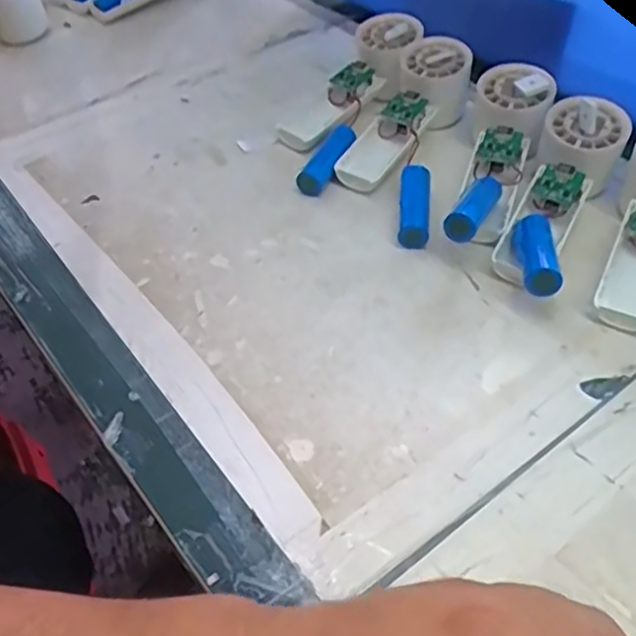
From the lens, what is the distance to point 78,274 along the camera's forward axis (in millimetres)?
472

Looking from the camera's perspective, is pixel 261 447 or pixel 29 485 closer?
pixel 261 447

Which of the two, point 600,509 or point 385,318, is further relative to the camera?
point 385,318

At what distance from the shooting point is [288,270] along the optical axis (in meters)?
0.47

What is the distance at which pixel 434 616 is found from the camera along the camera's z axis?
23.0 cm

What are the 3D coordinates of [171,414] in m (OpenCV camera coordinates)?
(-0.085, 0.056, 0.387)

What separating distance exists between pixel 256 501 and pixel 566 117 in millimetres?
344

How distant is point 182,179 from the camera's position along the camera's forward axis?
532 millimetres

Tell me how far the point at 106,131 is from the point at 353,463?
383 mm

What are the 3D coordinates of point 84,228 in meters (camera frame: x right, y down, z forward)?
(-0.175, -0.067, 0.504)

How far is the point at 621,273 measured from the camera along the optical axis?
436 millimetres

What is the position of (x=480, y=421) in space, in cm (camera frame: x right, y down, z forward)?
(9.1, 5.8, 38.0)

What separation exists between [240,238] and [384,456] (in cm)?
20.1

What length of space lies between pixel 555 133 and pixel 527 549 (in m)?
0.29

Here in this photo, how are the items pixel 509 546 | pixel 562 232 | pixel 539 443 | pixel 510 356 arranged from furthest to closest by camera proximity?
pixel 562 232
pixel 510 356
pixel 539 443
pixel 509 546

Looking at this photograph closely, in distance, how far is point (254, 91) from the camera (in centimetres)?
61.8

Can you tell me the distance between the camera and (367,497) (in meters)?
0.35

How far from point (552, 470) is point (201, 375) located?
203 mm

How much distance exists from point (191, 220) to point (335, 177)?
11.5cm

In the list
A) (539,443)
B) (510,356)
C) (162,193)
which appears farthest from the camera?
(162,193)

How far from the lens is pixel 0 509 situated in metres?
0.56

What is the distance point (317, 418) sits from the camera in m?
0.39

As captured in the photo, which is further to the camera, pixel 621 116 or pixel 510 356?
pixel 621 116
